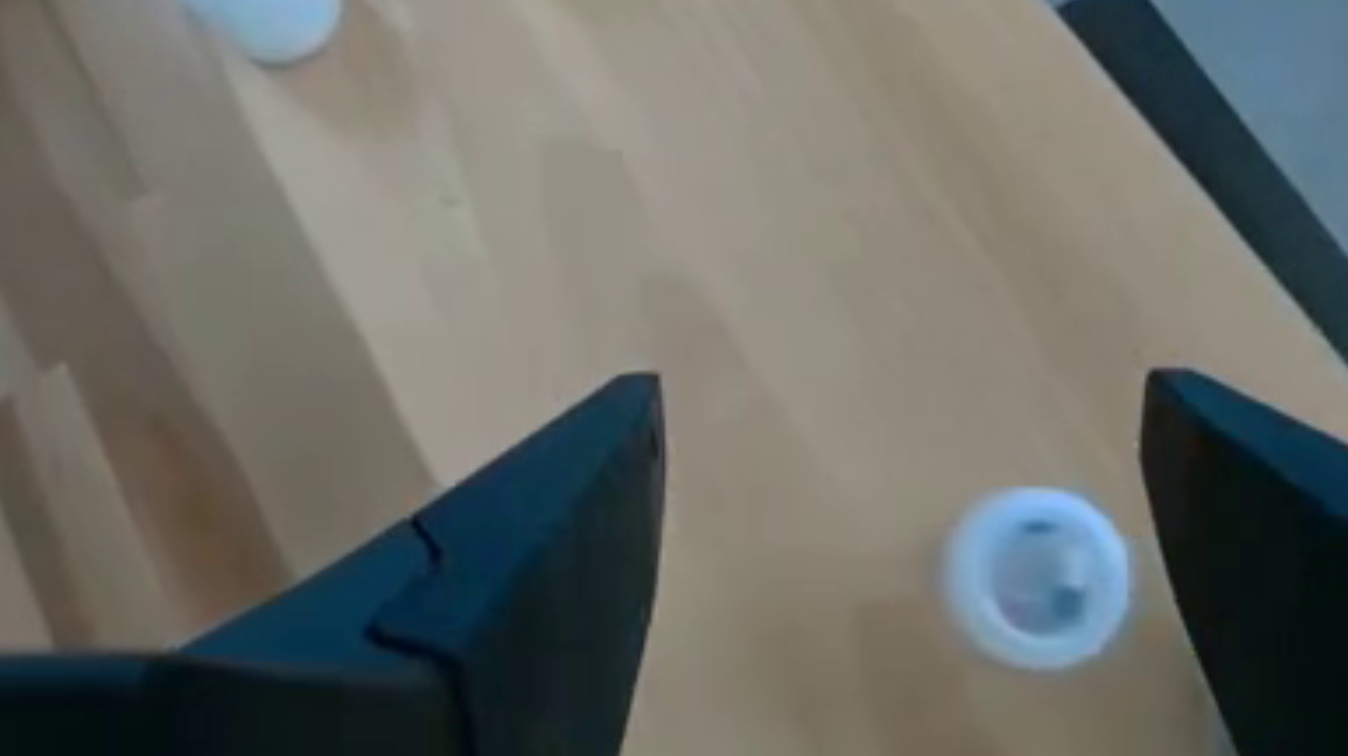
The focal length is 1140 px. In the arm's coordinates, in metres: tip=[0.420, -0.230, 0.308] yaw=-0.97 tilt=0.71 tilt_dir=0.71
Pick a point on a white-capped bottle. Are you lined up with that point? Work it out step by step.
White-capped bottle: at (1038, 568)
Spot straight below the gripper: (927, 543)
Gap right in the picture ≈ 0.020 m
Gap up in the picture ≈ -0.010 m
Picture right, in the arm's axes = (cos(yaw), sin(yaw)) = (cos(-0.97), sin(-0.97)) = (0.565, -0.825)
Picture up, in the arm's axes = (-sin(yaw), cos(yaw)) = (0.825, 0.565)
Move = gap right × picture right + gap up × picture up = 0.020 × (0.565, -0.825) + (-0.010) × (0.825, 0.565) = (0.003, -0.022) m
Target = tip + move = (0.420, -0.230) + (0.003, -0.022) = (0.423, -0.252) m
Length of the move = √(0.003² + (-0.022)²) = 0.022 m
Lined up (within 0.02 m)? 0.022 ≥ 0.02, so no
